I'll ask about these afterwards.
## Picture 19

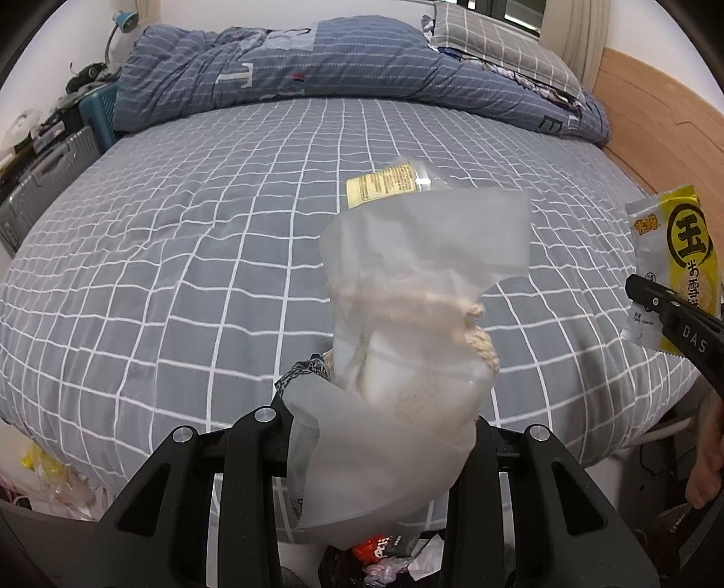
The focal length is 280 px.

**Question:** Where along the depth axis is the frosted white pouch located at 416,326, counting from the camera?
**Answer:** Its depth is about 6.9 centimeters.

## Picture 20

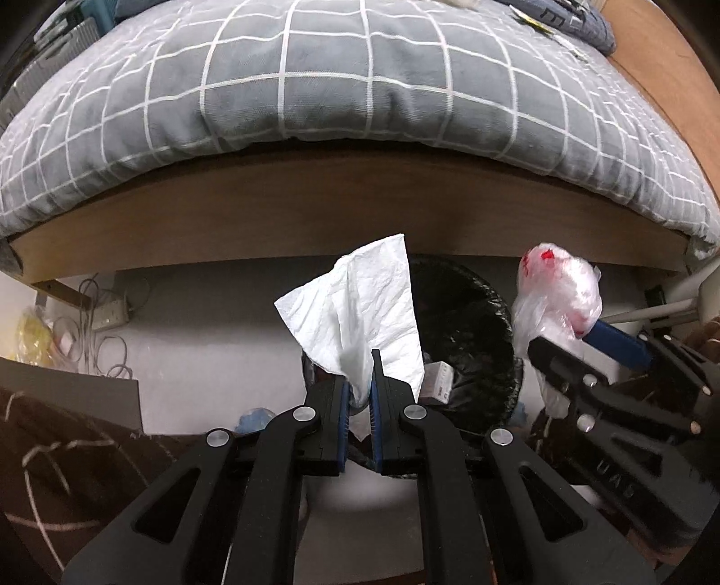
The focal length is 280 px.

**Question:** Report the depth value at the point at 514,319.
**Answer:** The point at 514,319 sits about 15.5 centimeters away.

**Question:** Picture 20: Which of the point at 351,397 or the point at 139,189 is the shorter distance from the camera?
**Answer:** I'd say the point at 351,397.

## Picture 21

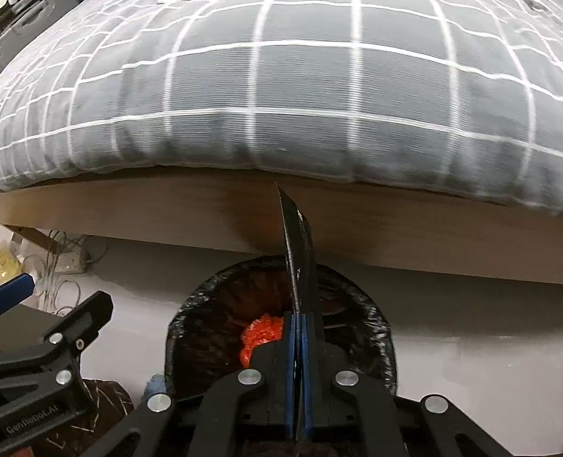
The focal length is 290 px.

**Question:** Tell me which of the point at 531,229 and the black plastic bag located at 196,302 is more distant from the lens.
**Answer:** The black plastic bag located at 196,302 sits farther back.

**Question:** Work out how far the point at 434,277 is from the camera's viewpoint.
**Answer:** I'd estimate 53.7 centimeters.

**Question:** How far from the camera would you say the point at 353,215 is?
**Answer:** I'd estimate 23.1 centimeters.

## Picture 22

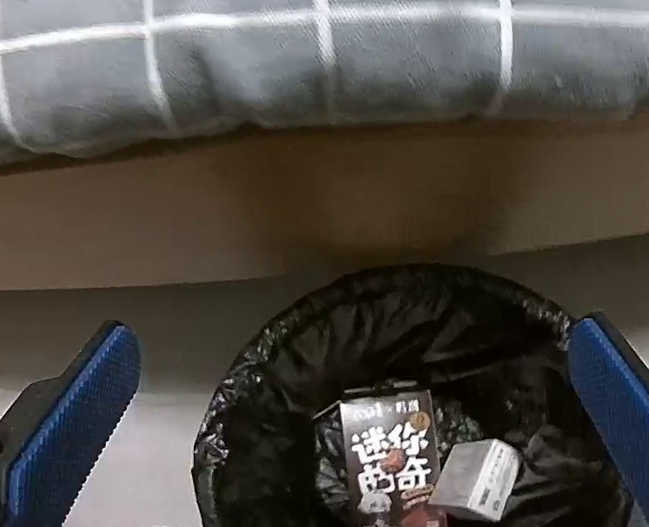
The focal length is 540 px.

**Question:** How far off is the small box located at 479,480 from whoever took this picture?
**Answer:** Estimated at 44.0 centimeters.

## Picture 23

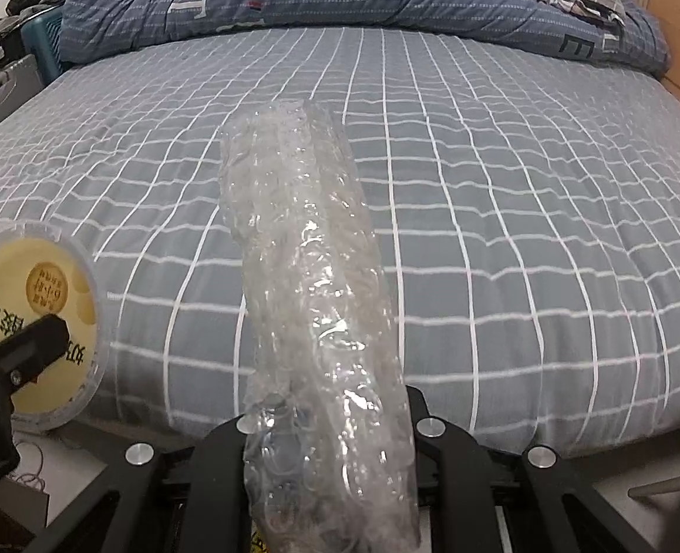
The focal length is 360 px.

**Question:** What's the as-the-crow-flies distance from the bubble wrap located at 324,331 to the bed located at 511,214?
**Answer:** Just about 27.0 centimeters.

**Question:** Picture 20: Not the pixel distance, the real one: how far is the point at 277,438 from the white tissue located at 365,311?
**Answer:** That's roughly 6.3 centimeters.

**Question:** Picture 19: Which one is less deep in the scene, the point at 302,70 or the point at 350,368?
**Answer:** The point at 350,368, by the look of it.

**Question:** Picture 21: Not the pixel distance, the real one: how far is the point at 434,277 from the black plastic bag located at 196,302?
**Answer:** Approximately 47.6 centimeters.

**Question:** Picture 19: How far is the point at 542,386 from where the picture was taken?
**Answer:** About 17.2 centimeters.

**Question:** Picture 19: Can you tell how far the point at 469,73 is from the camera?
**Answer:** Roughly 61.7 centimeters from the viewpoint.

